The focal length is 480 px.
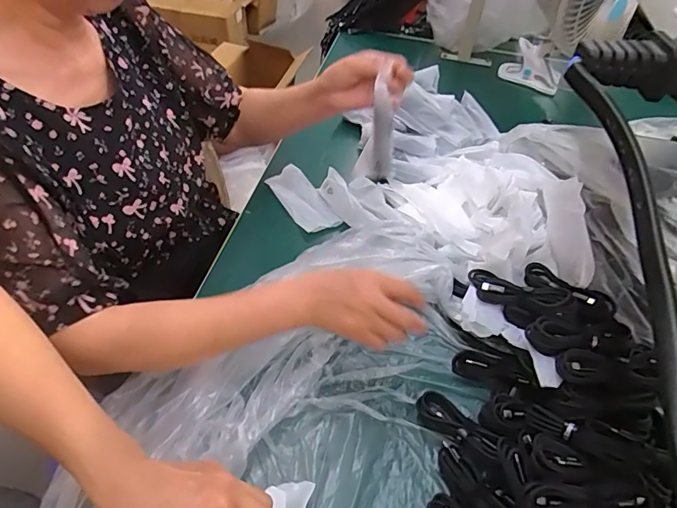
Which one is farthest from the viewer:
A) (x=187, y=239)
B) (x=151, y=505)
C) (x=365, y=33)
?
(x=365, y=33)

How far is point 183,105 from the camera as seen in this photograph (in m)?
0.644

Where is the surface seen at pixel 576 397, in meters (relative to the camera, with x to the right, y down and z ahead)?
(0.236, 0.142, 0.477)

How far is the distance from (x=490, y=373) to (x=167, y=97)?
531 mm

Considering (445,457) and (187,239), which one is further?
(187,239)

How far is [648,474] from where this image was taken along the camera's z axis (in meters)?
0.432

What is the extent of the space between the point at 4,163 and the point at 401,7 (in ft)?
2.921

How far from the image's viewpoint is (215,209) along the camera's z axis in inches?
30.76

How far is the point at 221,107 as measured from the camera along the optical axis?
69.3 centimetres

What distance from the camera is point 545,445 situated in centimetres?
43.4

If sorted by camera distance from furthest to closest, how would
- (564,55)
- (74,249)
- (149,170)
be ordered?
(564,55), (149,170), (74,249)

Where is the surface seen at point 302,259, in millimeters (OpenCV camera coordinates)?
(-46, 8, 618)

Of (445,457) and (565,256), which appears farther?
(565,256)

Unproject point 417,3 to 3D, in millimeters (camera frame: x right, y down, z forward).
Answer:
(168, -532, 1023)

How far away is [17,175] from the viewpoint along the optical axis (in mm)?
429

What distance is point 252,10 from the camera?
7.245 ft

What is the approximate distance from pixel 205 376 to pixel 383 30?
0.912 metres

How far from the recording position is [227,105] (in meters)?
0.700

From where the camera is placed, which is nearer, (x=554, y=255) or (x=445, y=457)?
(x=445, y=457)

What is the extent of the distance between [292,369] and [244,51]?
64.63 inches

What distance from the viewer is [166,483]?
1.070 feet

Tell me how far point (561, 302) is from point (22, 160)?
53.6 cm

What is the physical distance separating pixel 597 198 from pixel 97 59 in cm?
58.9
